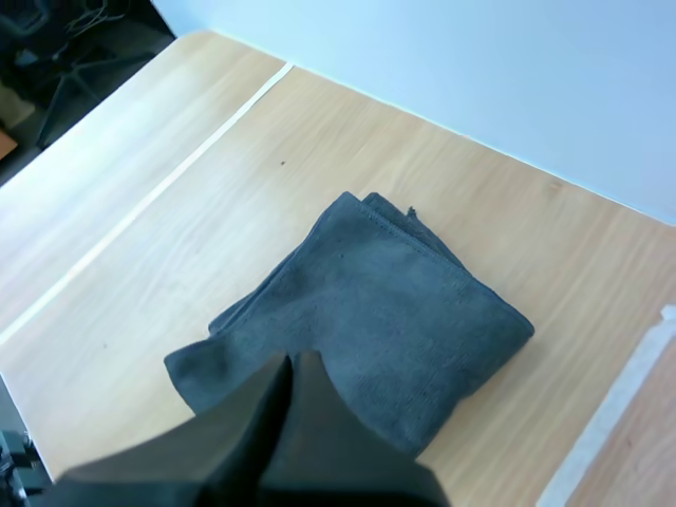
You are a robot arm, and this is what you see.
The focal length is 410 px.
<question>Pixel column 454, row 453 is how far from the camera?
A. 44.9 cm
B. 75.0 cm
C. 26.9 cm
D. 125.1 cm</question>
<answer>C. 26.9 cm</answer>
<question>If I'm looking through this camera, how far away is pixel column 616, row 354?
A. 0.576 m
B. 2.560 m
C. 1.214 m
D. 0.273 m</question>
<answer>D. 0.273 m</answer>
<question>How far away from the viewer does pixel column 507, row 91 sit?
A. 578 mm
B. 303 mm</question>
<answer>B. 303 mm</answer>
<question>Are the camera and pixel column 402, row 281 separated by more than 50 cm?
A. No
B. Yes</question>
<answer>A. No</answer>
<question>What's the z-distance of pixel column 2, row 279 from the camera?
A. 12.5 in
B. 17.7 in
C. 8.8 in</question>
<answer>B. 17.7 in</answer>
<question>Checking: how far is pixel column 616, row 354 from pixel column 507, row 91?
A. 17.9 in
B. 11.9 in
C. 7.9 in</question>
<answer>C. 7.9 in</answer>
